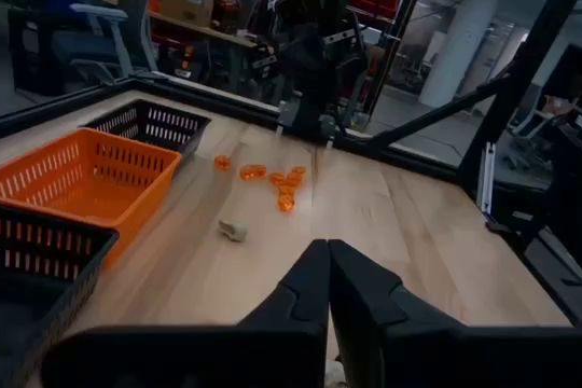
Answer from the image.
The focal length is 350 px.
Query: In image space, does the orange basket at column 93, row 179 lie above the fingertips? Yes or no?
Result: Yes.
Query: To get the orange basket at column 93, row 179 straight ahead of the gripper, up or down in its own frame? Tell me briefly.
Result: Shift down.
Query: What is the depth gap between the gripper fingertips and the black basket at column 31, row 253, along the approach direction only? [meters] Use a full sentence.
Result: The forward offset of the black basket at column 31, row 253 from the gripper's fingertips along the tool axis is 0.131 metres.
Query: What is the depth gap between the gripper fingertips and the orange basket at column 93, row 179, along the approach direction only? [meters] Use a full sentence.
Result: The forward offset of the orange basket at column 93, row 179 from the gripper's fingertips along the tool axis is 0.276 metres.
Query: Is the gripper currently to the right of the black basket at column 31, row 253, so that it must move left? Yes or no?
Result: Yes
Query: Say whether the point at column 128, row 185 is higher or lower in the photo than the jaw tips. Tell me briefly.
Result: In the photo, the point at column 128, row 185 appears higher than the jaw tips.
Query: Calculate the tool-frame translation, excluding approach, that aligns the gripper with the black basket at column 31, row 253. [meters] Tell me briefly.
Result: You'd move 0.214 metres to the left and 0.073 metres down.
